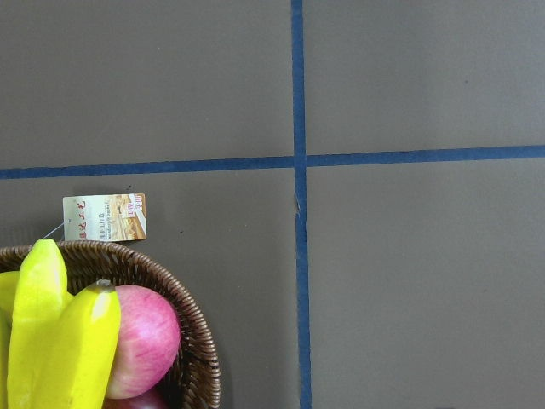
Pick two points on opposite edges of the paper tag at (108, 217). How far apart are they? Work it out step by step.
Real span ≈ 7.1 cm
Edge pixels: (64, 220), (145, 216)
Apparent span = √((145 - 64)² + (220 - 216)²) = 81 px
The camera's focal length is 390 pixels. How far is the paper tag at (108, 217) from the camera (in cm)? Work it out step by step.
Depth = focal length · real span / apparent span = 390 · 7.1 / 81 = 34.2 cm
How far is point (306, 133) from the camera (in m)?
0.35
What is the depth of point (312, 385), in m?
0.35
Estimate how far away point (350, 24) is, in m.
0.34
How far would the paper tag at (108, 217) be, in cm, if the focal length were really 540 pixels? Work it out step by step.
Depth = focal length · real span / apparent span = 540 · 7.1 / 81 = 47.3 cm
